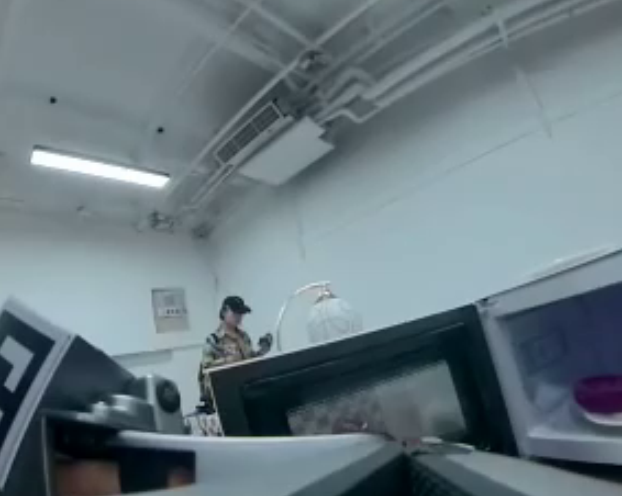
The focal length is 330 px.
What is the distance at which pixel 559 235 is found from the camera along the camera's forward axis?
1.844m

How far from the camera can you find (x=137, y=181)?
9.734 feet

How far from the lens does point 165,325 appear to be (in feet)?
13.255

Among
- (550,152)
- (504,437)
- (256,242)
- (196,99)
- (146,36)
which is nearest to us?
(504,437)

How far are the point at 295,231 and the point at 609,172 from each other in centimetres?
297.8

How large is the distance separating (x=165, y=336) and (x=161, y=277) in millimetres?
737

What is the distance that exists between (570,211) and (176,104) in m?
3.403

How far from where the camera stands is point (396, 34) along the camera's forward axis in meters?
2.386

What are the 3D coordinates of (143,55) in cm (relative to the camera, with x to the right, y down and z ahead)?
(-139.1, -151.2, 249.8)

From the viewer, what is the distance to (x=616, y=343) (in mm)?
402

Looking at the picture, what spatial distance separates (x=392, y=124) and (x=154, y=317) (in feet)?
11.288

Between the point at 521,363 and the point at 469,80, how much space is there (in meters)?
2.762

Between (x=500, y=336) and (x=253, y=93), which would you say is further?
(x=253, y=93)

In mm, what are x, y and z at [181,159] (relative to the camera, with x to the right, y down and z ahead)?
(-1446, -973, 3710)

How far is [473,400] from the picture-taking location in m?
0.365

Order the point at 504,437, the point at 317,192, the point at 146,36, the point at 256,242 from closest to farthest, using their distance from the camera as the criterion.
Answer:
1. the point at 504,437
2. the point at 146,36
3. the point at 317,192
4. the point at 256,242

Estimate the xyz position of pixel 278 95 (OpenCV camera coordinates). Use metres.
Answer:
(-0.327, -1.329, 2.877)

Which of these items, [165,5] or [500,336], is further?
[165,5]

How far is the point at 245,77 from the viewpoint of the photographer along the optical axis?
289.1cm

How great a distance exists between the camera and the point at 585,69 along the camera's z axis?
175.6cm

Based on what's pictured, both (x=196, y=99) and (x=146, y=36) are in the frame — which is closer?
(x=146, y=36)

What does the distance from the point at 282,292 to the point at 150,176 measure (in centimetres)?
177.2

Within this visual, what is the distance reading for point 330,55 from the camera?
249.7cm
